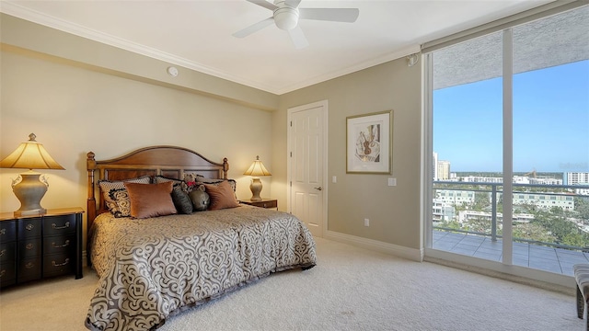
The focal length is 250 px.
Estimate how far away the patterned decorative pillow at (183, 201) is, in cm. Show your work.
Opposite edges: (174, 186), (187, 214)
Physical span: about 39.1 cm
Span in the image = sqrt((187 - 174)^2 + (214 - 186)^2) = 31 px
Distance from the camera = focal length * physical span / span in the image = 250 * 39.1 / 31 = 315.3 cm
